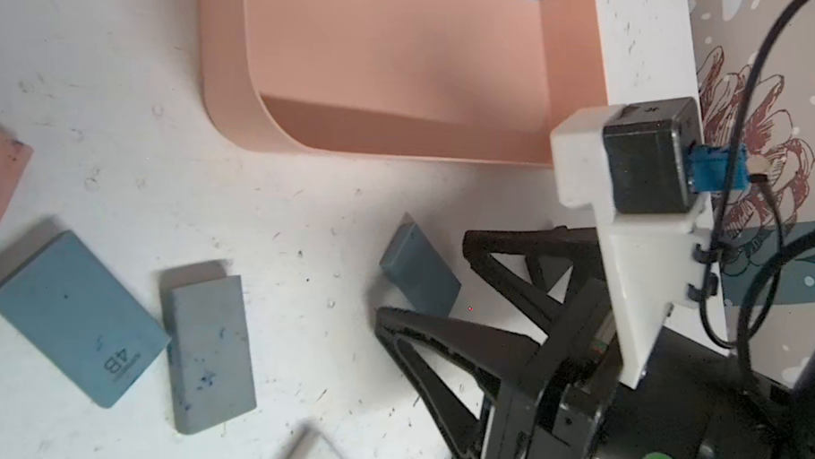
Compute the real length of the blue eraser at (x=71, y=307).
4.3 cm
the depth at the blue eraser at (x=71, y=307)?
17.1 cm
